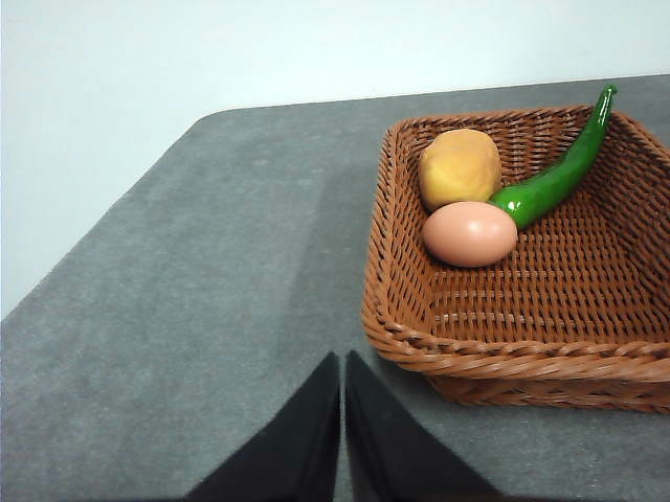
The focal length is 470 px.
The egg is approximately 4.2 centimetres in width.
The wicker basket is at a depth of 18.9 centimetres.
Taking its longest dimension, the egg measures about 5.9 centimetres.
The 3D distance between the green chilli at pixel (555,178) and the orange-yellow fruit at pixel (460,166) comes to 7.3 centimetres.
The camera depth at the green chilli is 35.0 centimetres.
